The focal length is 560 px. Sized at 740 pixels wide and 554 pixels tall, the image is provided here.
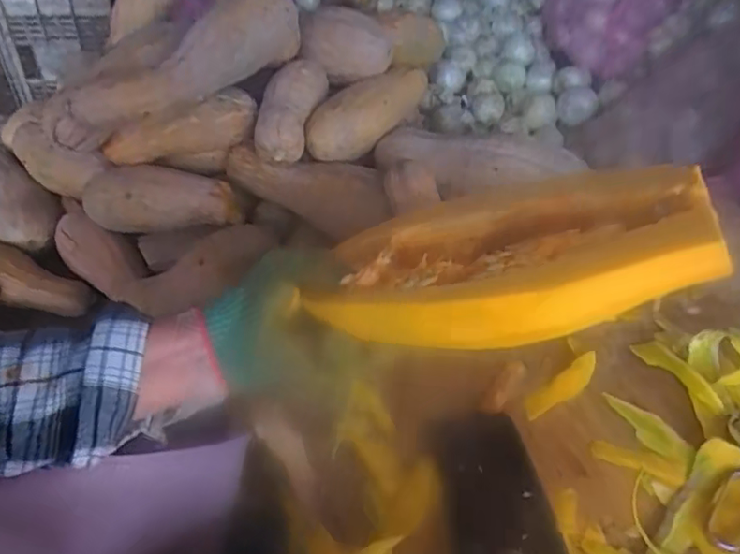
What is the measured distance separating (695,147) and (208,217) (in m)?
1.067

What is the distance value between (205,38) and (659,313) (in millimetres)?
866

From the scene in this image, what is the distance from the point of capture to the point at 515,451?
1.608 ft

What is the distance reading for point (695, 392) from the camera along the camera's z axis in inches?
22.85

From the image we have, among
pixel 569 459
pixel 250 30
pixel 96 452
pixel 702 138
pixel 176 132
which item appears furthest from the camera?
pixel 702 138

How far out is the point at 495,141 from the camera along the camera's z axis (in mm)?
1049

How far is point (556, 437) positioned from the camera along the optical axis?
0.536 m

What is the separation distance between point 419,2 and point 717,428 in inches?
56.01

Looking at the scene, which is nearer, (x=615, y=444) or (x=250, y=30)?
(x=615, y=444)

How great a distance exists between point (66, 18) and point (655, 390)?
1424 millimetres

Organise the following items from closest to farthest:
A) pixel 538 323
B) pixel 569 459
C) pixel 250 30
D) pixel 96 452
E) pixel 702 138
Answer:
pixel 538 323 < pixel 96 452 < pixel 569 459 < pixel 250 30 < pixel 702 138

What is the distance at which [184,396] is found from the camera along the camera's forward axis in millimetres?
372

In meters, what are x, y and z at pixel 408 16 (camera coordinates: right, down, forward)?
(0.114, -0.766, 1.657)

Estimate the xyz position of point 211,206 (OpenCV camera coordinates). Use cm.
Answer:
(-29.9, -13.3, 106.1)

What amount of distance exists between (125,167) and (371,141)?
465 mm

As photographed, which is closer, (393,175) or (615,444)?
(615,444)

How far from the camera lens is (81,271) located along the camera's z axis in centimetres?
108.1

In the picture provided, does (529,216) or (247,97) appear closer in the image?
(529,216)

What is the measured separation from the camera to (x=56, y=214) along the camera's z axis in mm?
1147

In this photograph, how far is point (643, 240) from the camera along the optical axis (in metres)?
0.292

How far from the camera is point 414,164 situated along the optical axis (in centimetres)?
102.9

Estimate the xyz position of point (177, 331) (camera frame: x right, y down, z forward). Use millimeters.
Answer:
(-129, 37, 379)
